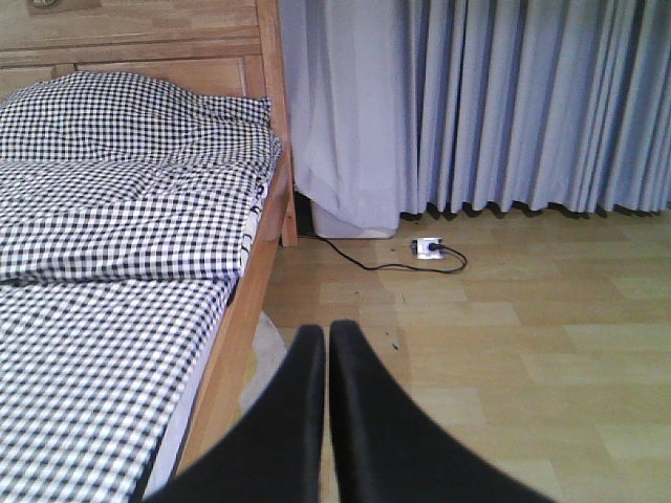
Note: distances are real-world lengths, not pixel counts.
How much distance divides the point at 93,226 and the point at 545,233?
5.572 ft

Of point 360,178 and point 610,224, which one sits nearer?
point 360,178

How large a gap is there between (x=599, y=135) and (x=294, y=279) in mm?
1292

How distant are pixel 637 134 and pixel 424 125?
824mm

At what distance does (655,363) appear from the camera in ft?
4.666

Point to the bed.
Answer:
[136,240]

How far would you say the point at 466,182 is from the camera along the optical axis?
2153 millimetres

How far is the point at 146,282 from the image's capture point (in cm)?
98.1

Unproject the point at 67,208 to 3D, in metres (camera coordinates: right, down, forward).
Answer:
(-0.529, -0.044, 1.079)

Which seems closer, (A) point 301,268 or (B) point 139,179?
(B) point 139,179

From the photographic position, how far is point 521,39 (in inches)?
74.43

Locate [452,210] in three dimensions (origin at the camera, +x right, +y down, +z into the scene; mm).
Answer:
(536, -80, 2174)

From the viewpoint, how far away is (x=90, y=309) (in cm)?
91.7

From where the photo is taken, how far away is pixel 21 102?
63.97 inches

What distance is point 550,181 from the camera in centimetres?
214.6

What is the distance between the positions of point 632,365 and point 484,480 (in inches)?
63.65

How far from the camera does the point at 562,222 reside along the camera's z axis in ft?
7.065

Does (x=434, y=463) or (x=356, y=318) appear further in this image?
(x=356, y=318)
